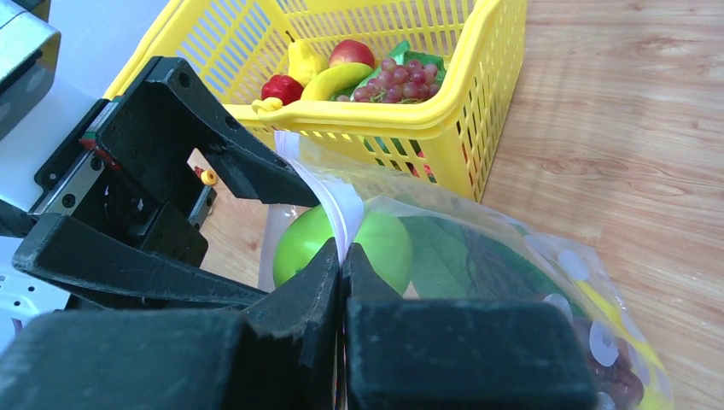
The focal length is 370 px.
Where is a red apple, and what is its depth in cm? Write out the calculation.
Location: (350, 51)
Opposite edges: (331, 52), (373, 54)
Apparent size = √((373 − 331)² + (54 − 52)²) = 42 px
True size ≈ 6.5 cm
Distance = focal length × true size ÷ apparent size = 370 × 6.5 ÷ 42 = 57.3 cm
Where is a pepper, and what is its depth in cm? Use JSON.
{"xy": [283, 87], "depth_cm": 56.4}
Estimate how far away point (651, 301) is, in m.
0.323
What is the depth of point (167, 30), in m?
0.475
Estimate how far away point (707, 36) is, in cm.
41.3
